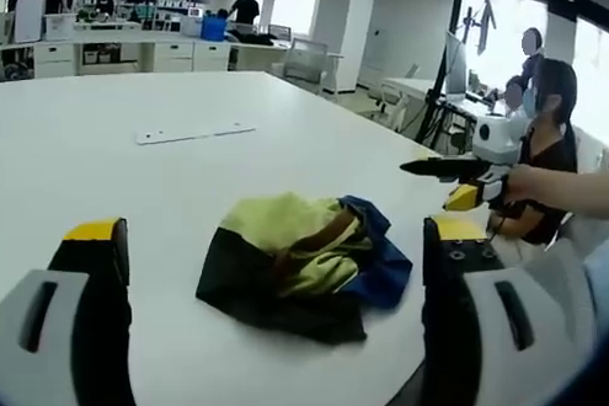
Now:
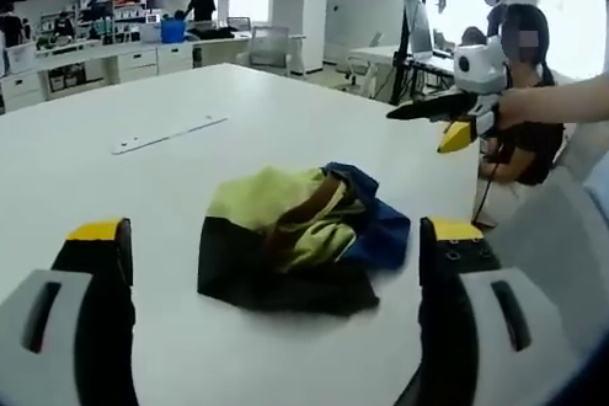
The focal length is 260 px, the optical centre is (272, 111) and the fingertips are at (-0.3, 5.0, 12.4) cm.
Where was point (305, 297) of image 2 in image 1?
[303, 324]
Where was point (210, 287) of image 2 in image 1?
[211, 295]
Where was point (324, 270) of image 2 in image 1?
[322, 299]
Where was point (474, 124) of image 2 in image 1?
[481, 190]
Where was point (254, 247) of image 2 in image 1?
[263, 268]
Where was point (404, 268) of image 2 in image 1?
[398, 308]
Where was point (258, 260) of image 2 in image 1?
[262, 280]
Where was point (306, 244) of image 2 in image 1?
[310, 272]
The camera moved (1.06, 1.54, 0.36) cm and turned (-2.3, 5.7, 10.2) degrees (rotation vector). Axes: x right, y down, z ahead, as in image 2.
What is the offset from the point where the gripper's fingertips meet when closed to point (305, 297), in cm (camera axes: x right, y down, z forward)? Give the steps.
In image 1: (303, 324)
Lens distortion: too large to triangulate
Depth by eye ~ 19.9 cm
Right of the camera ~ 3.1 cm
Down from the camera ~ 17.6 cm
From the fingertips = (right, down, depth) - fingertips = (3.1, 17.6, 19.9) - (-0.3, 5.0, 12.4) = (3.4, 12.6, 7.5) cm
Is that point where the fingertips would close? no
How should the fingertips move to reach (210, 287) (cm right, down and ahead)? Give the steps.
In image 1: (211, 295)
Lens distortion: too large to triangulate
Depth by eye ~ 20.9 cm
Right of the camera ~ -6.1 cm
Down from the camera ~ 17.4 cm
From the fingertips = (right, down, depth) - fingertips = (-6.1, 17.4, 20.9) - (-0.3, 5.0, 12.4) = (-5.8, 12.4, 8.5) cm
Is that point where the fingertips would close? no
